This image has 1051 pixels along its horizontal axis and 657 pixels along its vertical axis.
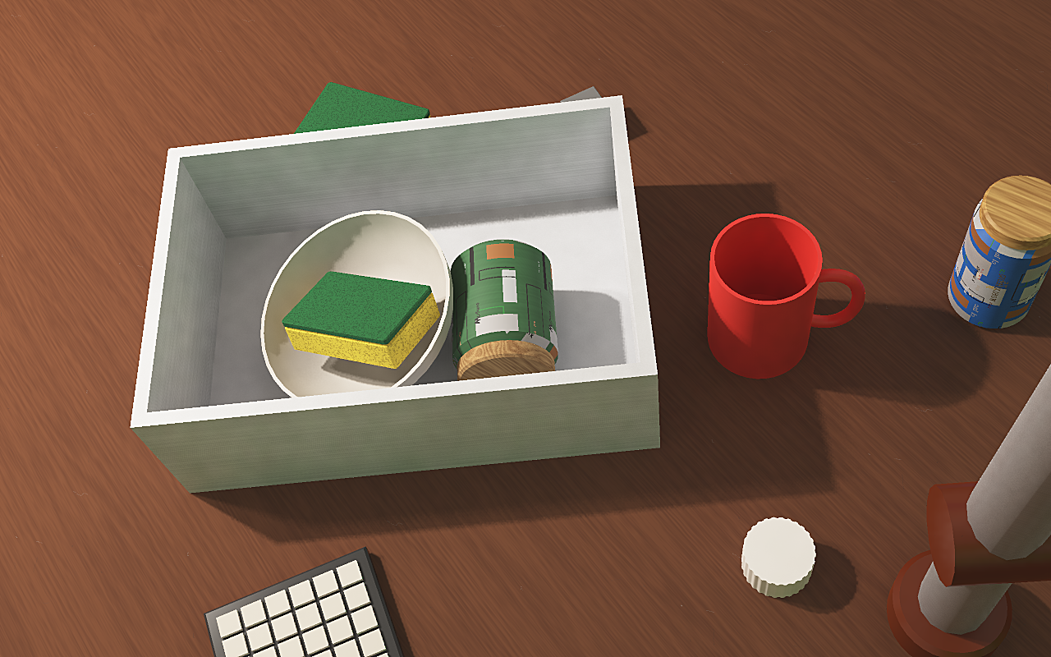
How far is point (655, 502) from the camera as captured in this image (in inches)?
35.36

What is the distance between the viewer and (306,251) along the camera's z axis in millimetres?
987

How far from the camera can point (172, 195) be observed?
95.4 centimetres

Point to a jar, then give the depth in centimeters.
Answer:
(1003,254), 85.4 centimeters

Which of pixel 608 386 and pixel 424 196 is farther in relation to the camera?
pixel 424 196

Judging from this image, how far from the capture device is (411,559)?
0.897 m

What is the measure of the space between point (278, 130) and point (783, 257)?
1.676ft

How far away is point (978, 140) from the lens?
3.406ft

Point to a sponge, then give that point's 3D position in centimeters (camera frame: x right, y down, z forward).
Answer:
[362,319], at (-12.8, -0.7, 92.2)

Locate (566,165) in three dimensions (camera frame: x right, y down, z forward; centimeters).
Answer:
(3.5, -14.0, 100.9)

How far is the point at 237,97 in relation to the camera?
3.831ft

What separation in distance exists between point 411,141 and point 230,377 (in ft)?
0.827

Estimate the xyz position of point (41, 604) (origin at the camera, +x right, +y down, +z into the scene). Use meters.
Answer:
(-0.376, 0.214, 0.912)

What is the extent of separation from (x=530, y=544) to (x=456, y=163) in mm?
329

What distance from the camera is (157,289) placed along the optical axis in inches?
35.68

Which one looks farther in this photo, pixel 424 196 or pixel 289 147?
pixel 424 196

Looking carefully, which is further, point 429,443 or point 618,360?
point 618,360

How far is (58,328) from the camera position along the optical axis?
104.7cm

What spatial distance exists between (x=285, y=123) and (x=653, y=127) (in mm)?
357
